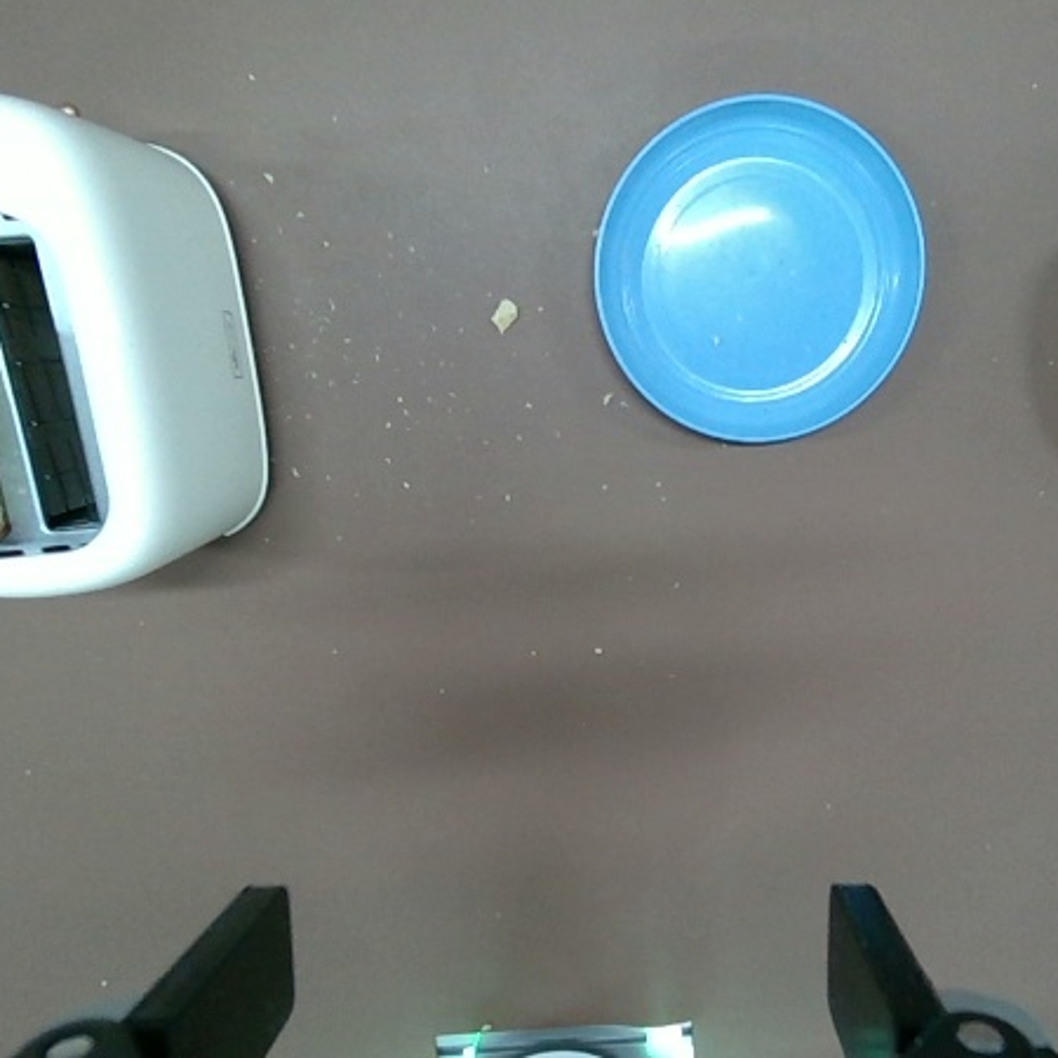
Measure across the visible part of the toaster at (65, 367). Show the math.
Actual size ≈ 21.4 cm
Endpoints: (17, 99), (106, 587)
Apparent size = √((106 − 17)² + (587 − 99)²) = 496 px
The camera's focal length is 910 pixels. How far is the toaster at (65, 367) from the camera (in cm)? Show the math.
Depth = focal length × actual size ÷ apparent size = 910 × 21.4 ÷ 496 = 39.3 cm
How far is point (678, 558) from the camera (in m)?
0.606
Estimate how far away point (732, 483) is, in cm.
59.5
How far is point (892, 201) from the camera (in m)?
0.541
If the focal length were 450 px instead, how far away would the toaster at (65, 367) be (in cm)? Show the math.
Depth = focal length × actual size ÷ apparent size = 450 × 21.4 ÷ 496 = 19.4 cm
